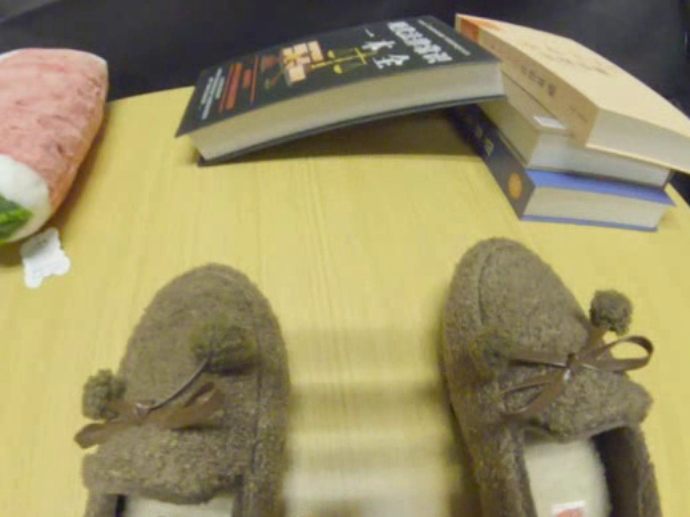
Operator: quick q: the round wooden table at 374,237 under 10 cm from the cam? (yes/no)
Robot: no
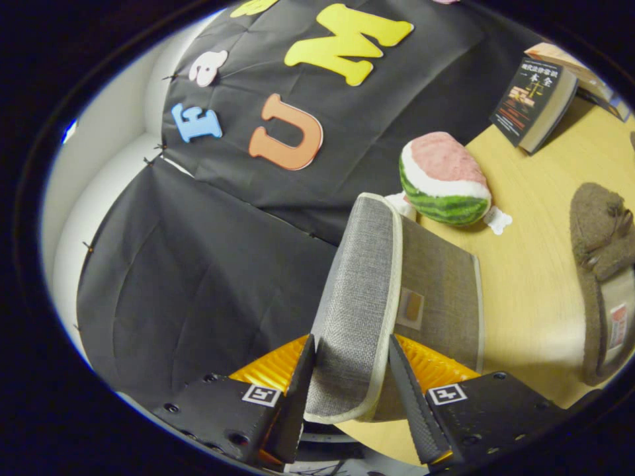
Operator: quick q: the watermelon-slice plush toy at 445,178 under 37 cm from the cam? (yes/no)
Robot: yes
